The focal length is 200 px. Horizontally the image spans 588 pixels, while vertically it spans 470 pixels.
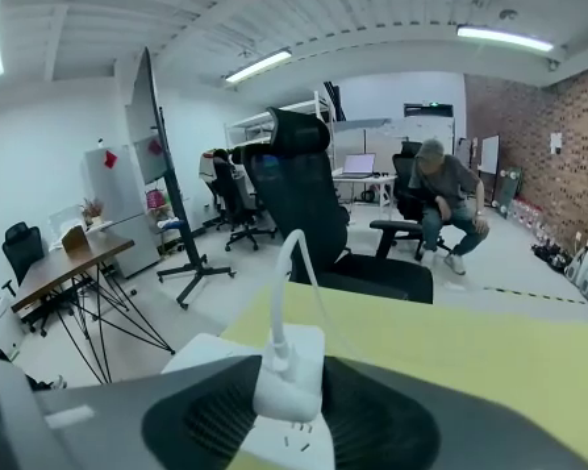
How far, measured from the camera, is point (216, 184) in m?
2.213

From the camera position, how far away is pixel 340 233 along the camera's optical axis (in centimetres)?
91.8

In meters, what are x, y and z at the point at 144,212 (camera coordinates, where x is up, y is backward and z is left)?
(0.313, -2.097, 1.821)

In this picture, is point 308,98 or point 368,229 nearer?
point 368,229

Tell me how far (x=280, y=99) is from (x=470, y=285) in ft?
15.581

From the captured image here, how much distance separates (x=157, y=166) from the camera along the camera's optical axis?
109.7 centimetres

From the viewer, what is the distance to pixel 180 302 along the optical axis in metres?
1.362

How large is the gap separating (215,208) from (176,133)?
148.1cm

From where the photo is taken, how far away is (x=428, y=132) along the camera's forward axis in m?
3.235

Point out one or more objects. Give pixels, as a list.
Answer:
- strip [296, 450]
- white charger [286, 390]

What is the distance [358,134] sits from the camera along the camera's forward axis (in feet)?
13.271

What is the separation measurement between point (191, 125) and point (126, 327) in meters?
3.200

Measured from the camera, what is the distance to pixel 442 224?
1.446m

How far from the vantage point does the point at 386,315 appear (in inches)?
9.28

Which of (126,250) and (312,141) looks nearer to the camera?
(312,141)

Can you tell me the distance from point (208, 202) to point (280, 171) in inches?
128.21

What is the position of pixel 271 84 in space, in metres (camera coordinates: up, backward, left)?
(2.969, -3.475, 0.436)

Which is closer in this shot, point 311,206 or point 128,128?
point 311,206
